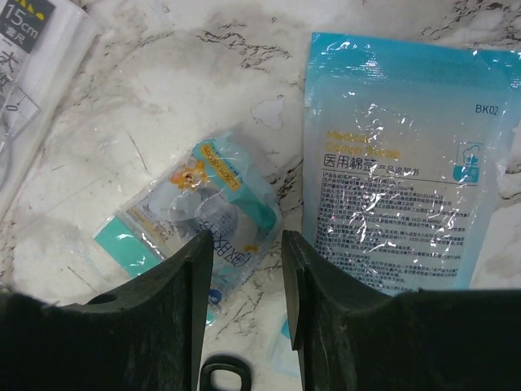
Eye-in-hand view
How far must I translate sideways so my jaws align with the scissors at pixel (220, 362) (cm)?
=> left: 1.8
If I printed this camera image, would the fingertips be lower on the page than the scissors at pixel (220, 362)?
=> no
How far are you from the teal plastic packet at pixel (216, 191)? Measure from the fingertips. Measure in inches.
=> 1.0
